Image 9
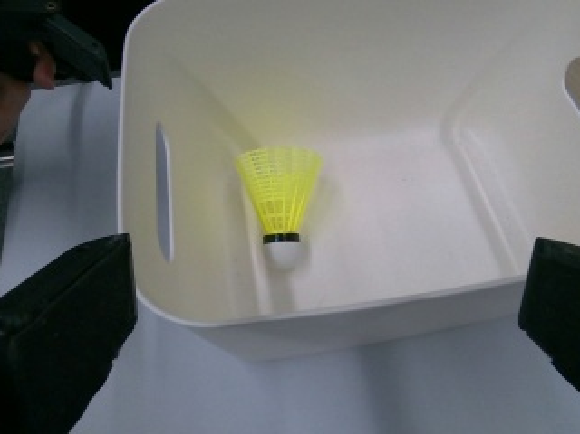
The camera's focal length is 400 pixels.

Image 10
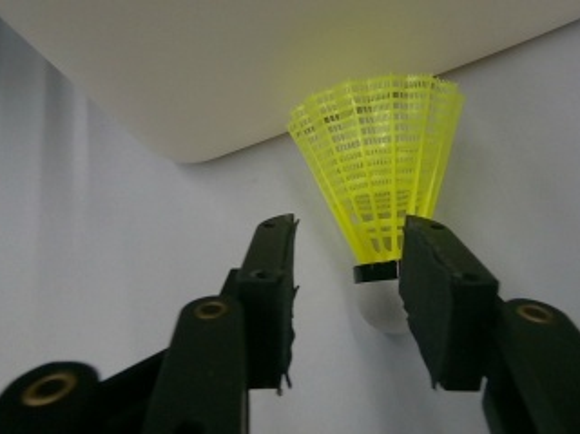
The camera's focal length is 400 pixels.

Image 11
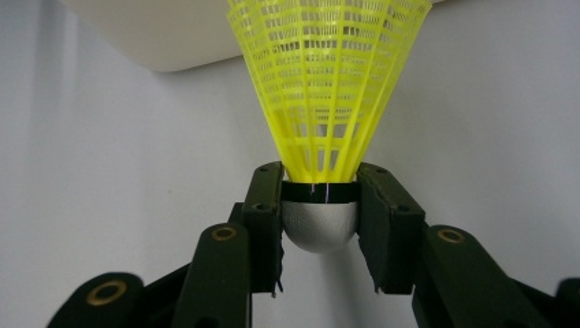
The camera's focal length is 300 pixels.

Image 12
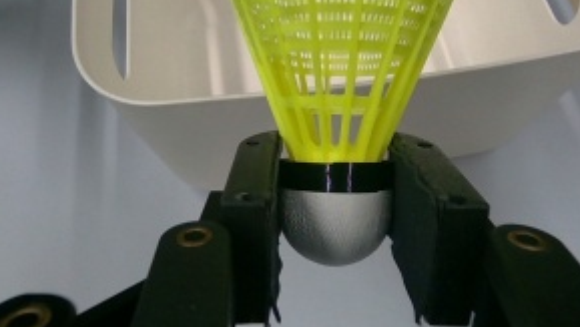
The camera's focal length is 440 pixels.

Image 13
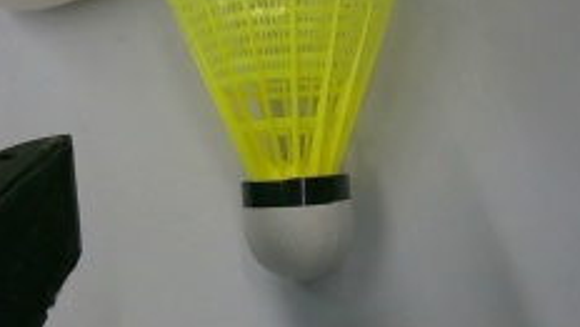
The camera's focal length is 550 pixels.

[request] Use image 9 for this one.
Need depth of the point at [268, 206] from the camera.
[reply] About 0.277 m
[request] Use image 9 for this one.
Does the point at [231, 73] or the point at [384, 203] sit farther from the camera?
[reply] The point at [384, 203]
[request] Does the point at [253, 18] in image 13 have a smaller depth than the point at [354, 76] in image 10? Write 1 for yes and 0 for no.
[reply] 1
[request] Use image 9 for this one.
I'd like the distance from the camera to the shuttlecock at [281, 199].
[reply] About 0.276 m
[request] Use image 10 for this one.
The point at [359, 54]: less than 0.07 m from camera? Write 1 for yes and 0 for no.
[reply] 0
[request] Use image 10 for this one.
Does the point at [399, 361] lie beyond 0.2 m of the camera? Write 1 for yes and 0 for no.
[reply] 0
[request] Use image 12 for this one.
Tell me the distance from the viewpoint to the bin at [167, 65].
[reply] About 0.299 m
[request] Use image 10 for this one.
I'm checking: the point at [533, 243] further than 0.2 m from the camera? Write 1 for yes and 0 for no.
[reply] 0
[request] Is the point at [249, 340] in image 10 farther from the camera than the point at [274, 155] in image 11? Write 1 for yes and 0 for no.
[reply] 0
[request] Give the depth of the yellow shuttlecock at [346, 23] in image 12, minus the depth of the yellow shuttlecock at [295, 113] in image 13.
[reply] -0.043 m
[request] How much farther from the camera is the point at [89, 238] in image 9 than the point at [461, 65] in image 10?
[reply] 0.136 m
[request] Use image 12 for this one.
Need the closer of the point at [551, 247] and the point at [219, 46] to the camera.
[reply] The point at [551, 247]
